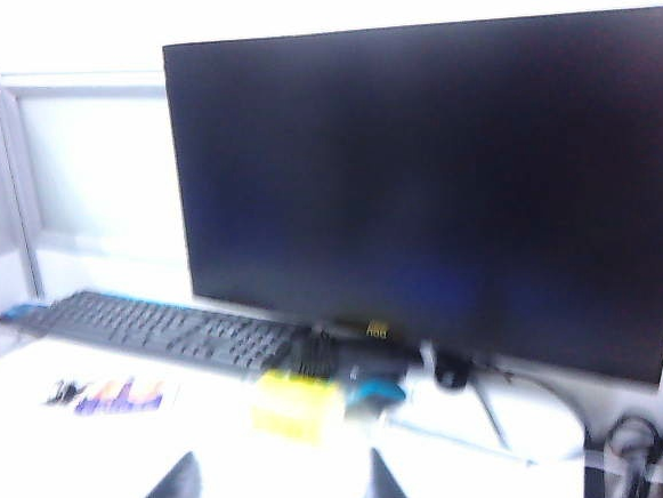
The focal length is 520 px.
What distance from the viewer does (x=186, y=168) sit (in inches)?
25.33

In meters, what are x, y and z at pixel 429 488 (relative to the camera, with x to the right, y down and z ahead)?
(0.091, 0.221, 0.479)

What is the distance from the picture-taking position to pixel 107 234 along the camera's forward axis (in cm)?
89.4

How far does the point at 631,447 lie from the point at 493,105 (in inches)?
14.84

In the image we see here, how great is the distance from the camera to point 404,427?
55.6cm

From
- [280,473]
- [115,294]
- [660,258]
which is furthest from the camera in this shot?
[115,294]

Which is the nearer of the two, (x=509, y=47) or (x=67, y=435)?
(x=509, y=47)

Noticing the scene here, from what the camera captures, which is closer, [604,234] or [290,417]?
[604,234]

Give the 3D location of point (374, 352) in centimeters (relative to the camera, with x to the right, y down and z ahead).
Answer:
(5.4, 13.0, 64.9)

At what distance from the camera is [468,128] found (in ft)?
1.57

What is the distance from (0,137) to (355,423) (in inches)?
30.79

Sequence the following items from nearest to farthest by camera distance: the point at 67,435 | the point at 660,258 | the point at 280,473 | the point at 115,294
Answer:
the point at 660,258, the point at 280,473, the point at 67,435, the point at 115,294

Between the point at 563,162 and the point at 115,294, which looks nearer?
the point at 563,162

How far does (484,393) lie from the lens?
2.014 feet

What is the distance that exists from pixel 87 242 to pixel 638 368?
32.91 inches

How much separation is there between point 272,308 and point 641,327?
39.6 cm

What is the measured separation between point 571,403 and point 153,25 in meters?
0.74

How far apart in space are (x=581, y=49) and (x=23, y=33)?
85.4 cm

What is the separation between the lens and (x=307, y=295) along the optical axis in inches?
24.15

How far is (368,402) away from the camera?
566mm

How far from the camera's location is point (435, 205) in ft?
1.68

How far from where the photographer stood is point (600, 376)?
0.49m

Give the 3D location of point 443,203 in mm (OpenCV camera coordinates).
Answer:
(110, -44, 507)
